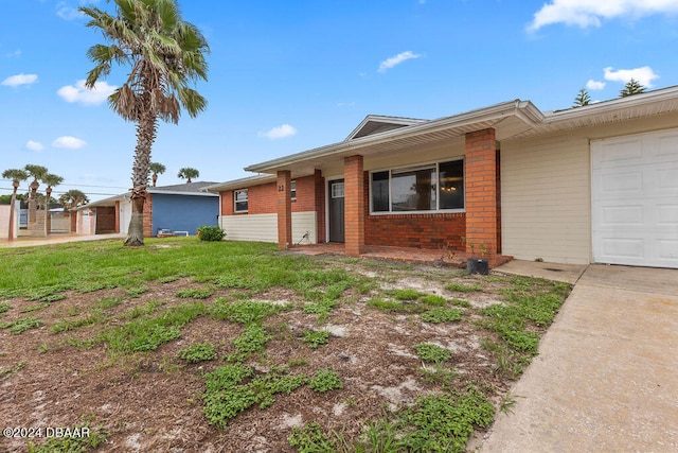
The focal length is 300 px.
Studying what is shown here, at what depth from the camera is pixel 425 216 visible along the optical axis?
7.94 meters

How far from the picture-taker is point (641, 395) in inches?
68.5

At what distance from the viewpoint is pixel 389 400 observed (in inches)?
69.6

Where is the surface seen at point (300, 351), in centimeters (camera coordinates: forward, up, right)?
(240, -101, -31)

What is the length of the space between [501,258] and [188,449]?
618 centimetres

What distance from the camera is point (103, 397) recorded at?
1878 millimetres

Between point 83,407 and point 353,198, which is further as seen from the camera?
point 353,198

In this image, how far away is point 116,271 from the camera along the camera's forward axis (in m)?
5.66

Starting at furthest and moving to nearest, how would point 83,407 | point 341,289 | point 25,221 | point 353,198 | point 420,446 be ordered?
point 25,221 > point 353,198 > point 341,289 > point 83,407 > point 420,446

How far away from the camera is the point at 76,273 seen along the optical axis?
18.3 feet

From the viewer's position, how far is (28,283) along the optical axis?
15.8 feet

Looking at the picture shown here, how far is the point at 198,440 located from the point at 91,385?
3.60ft

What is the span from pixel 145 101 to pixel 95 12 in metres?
2.68

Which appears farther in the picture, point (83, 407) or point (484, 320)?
point (484, 320)

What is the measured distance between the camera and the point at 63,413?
1.73 metres

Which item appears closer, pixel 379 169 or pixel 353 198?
pixel 353 198

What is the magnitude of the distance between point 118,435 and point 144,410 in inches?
7.7

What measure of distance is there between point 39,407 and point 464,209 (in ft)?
24.4

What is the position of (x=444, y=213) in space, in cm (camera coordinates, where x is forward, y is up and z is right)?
(757, 32, 268)

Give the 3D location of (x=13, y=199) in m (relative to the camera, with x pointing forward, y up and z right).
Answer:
(21.12, 1.88, -23.09)

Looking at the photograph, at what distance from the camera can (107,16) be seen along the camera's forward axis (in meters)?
9.23

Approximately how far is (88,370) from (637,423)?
11.3ft

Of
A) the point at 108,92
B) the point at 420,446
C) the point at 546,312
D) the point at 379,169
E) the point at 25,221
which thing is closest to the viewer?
the point at 420,446
